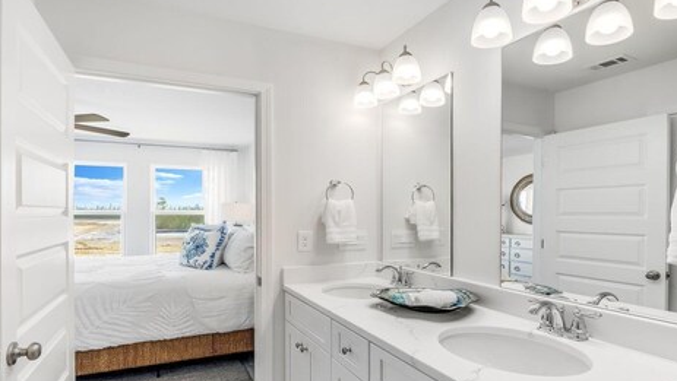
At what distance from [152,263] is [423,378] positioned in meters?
3.48

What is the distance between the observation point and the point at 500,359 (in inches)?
52.9

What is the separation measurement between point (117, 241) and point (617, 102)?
625 cm

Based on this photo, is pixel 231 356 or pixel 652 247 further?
pixel 231 356

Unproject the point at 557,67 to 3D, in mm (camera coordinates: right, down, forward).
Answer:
(810, -449, 1465)

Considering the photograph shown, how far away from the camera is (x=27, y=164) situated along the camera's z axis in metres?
1.26

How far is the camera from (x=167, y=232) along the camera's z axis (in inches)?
244

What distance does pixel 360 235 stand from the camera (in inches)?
98.6

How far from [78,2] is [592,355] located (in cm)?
255

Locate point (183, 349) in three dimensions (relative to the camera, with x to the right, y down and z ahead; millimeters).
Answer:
(-1163, 1214, 3081)

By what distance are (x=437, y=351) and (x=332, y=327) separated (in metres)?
0.62

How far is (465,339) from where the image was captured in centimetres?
138

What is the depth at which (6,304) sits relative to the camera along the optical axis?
1074 mm

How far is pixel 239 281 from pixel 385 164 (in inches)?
62.3

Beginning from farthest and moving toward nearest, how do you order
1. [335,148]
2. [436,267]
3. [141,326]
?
[141,326] > [335,148] > [436,267]

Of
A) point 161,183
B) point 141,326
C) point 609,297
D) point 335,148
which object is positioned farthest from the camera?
point 161,183

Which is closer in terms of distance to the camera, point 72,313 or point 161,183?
point 72,313

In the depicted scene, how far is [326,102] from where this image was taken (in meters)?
2.48

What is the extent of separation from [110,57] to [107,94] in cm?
196

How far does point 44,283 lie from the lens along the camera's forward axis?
141 cm

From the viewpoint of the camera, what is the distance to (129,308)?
9.68ft

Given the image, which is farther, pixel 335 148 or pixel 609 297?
pixel 335 148

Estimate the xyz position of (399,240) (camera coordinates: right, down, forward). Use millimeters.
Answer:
(369, 297, 2352)
